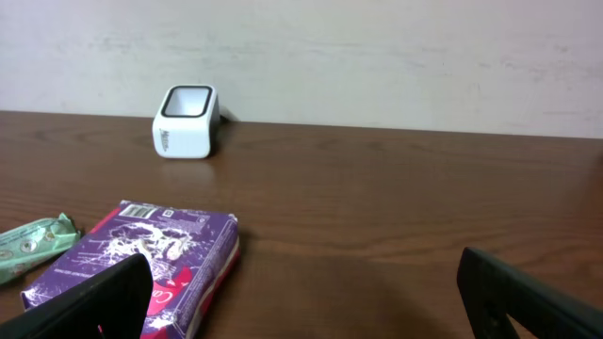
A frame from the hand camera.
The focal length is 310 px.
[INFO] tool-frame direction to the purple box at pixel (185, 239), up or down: down
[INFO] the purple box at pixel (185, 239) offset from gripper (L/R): 9.5cm to the left
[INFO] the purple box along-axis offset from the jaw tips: 13.3cm
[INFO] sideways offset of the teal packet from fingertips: 25.4cm to the left
